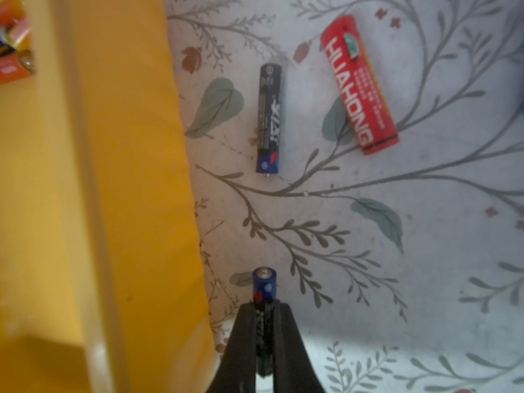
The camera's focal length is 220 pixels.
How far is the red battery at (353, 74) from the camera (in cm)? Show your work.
Actual size ≈ 4.7 cm
Endpoints: (333, 22), (382, 149)
Size in pixels = √((382 - 333)² + (149 - 22)²) = 136 px
Depth = focal length · actual size / size in pixels = 220 · 4.7 / 136 = 7.6 cm
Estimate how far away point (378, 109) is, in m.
0.08
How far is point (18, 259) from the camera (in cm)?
13.7
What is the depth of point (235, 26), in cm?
10.1
